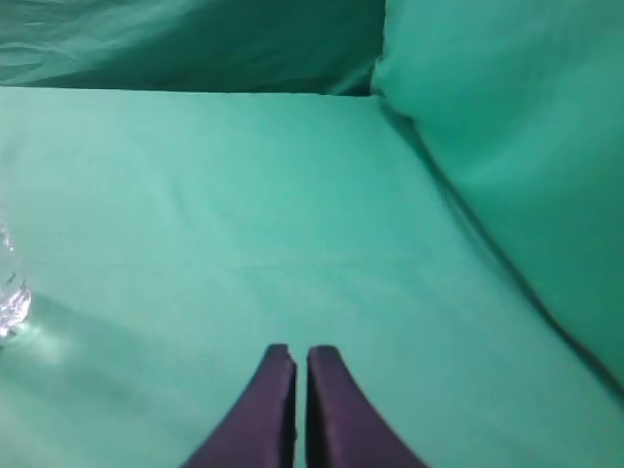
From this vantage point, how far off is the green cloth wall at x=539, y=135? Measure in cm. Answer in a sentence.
Its depth is about 36.5 cm.
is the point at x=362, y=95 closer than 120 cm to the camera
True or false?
true
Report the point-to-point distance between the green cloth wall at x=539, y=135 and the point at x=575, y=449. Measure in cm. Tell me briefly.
Somewhere around 18.8 cm.
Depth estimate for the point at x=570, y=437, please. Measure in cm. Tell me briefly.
29.2 cm, roughly.
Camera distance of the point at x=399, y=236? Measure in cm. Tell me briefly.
About 42.8 cm.
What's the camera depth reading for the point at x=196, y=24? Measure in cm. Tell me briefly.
63.8 cm.
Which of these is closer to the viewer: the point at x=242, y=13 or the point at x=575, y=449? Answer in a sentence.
It's the point at x=575, y=449.
